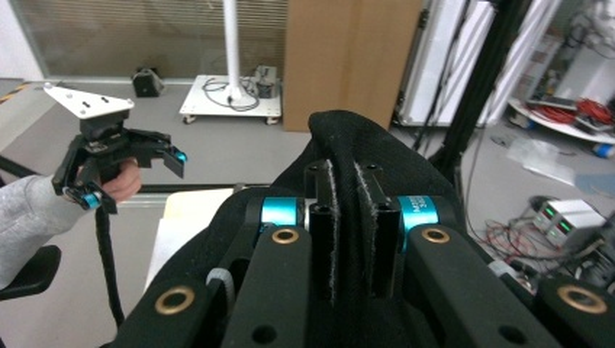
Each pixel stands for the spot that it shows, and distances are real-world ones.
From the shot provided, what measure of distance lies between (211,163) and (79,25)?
1590mm

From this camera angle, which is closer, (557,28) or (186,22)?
(186,22)

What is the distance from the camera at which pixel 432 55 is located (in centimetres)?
195.2

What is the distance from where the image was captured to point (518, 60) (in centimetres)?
207.6

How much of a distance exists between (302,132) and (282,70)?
0.70 m

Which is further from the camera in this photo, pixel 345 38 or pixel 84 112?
pixel 345 38

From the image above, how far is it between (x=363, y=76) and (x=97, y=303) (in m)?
1.82

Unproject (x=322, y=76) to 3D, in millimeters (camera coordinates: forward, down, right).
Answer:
(2005, -620, 98)

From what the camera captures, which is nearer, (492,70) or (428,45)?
(492,70)

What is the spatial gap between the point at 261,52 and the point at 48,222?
232.3 cm

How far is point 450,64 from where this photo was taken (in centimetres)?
123.3

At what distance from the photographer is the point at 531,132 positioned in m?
2.54

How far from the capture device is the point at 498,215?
172.9 cm

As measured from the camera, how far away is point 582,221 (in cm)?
148.4

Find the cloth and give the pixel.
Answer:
[347,218]

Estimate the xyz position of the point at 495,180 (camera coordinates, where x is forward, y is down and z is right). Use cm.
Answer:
(198.8, 4.4, 119.1)

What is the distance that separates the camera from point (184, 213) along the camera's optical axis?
650mm

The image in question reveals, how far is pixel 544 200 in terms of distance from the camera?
1.83m
